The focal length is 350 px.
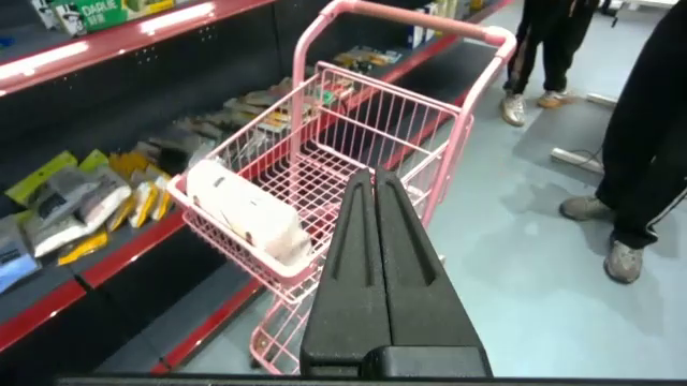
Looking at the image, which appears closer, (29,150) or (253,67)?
(29,150)

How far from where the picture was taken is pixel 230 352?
44.46 inches

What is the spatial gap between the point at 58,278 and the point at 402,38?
1496mm

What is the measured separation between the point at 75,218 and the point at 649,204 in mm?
1754

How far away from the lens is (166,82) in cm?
100.7

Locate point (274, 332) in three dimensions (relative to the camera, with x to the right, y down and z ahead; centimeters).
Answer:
(-22.5, 44.9, 114.6)

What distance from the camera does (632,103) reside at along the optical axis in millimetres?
1272

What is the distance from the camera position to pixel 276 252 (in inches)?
20.02

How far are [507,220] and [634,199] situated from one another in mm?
432

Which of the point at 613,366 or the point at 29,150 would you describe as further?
the point at 613,366

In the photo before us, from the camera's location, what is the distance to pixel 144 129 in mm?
1020

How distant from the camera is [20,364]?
81.5 centimetres

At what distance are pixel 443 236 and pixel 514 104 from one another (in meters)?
1.02

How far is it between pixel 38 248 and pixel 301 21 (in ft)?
3.43

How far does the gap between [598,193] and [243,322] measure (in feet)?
5.11

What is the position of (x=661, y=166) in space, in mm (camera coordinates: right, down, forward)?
(1056, -95, 1170)

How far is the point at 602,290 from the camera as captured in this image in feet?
4.18

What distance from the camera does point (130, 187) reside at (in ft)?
2.77

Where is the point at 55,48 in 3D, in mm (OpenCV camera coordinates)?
(-453, -230, 549)

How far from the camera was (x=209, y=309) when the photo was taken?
1.11m

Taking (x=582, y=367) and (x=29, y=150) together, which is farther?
(x=582, y=367)
